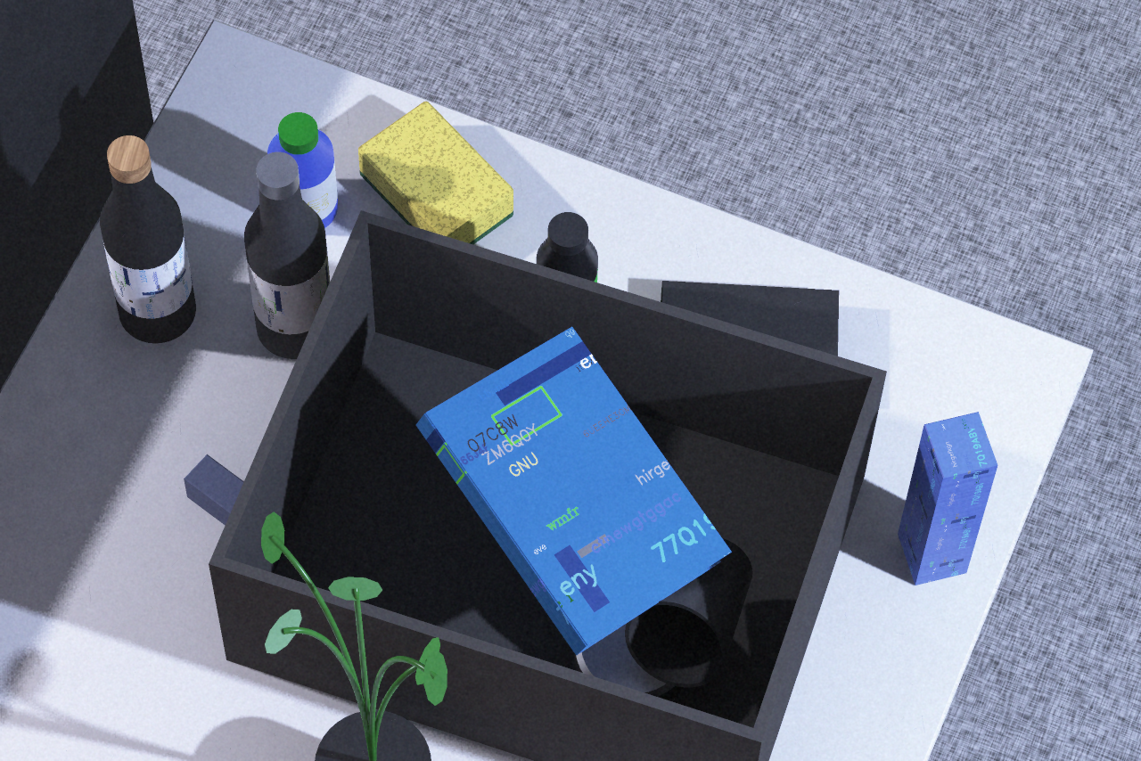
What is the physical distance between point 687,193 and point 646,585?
1.370m

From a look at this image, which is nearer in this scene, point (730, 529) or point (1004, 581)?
point (730, 529)

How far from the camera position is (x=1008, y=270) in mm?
3659

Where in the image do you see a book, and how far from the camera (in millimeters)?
(573, 489), 2383 millimeters

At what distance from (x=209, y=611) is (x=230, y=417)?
6.36 inches

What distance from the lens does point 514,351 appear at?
8.441ft

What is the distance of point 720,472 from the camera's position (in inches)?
101.24

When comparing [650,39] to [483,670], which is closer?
[483,670]

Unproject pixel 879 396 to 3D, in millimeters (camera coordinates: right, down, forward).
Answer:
(221, 12, 2431)

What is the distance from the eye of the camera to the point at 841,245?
3.670 m

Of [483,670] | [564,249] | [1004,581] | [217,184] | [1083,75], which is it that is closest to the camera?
[483,670]

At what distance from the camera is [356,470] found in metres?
2.567

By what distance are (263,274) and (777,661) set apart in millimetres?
493

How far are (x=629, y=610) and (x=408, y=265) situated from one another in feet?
1.078

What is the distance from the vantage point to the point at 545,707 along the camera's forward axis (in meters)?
2.369

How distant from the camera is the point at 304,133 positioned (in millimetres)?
2574

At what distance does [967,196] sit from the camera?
145.71 inches

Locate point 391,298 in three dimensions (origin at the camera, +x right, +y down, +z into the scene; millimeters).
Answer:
(-135, -62, 2566)
